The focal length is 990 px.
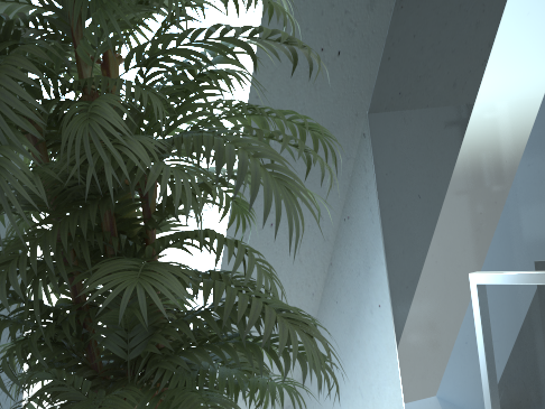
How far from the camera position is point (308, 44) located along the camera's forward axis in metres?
2.98

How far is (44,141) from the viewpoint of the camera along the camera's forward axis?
192 centimetres

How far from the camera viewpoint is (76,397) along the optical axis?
1836 millimetres

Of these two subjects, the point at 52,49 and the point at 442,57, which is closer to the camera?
the point at 52,49

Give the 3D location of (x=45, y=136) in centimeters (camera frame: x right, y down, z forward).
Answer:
(-44, -13, 195)

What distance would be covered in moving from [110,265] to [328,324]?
6.91 ft

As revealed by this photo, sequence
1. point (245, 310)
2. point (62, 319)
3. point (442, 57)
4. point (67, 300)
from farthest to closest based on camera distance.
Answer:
point (442, 57) → point (67, 300) → point (62, 319) → point (245, 310)

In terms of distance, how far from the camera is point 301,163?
3223 mm

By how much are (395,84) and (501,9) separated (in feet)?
1.71

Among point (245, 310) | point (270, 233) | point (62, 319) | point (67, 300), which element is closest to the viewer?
point (245, 310)

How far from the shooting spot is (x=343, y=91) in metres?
3.14

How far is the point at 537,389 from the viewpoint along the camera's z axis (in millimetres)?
2645

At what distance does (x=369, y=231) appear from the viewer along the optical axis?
130 inches

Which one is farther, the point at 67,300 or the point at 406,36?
the point at 406,36

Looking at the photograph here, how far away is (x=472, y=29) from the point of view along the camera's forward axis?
273cm

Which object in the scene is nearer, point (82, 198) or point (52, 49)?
point (52, 49)

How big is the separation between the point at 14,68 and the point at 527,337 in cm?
162

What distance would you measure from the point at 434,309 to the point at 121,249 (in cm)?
139

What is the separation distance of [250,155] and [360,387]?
1856mm

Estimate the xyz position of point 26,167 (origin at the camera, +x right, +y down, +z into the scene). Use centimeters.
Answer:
(-39, -6, 156)

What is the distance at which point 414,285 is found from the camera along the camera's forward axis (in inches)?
122

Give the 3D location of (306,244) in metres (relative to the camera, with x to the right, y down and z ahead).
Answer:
(0.12, 0.14, 3.44)

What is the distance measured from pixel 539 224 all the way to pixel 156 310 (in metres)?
1.17
